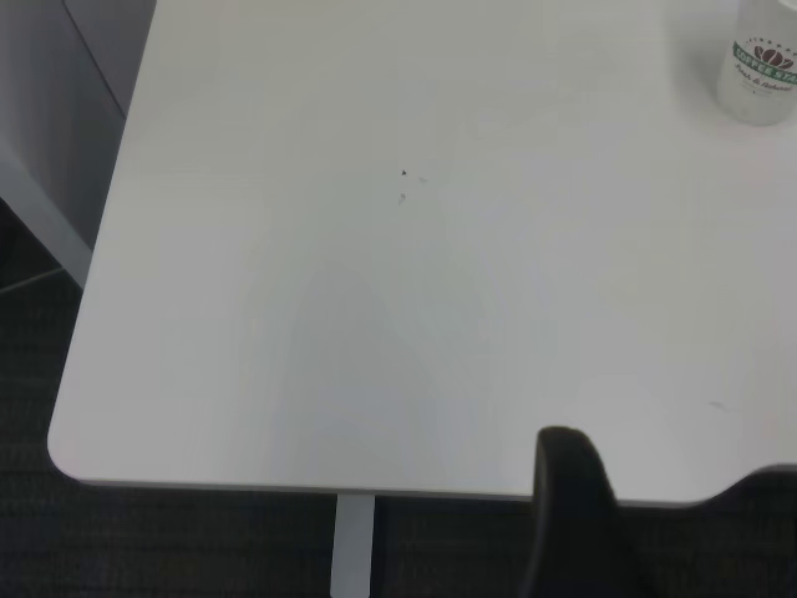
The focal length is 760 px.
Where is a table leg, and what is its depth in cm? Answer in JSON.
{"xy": [353, 516], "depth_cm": 131.3}
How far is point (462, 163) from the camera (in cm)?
57.0
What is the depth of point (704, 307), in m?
0.515
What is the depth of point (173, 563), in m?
1.300
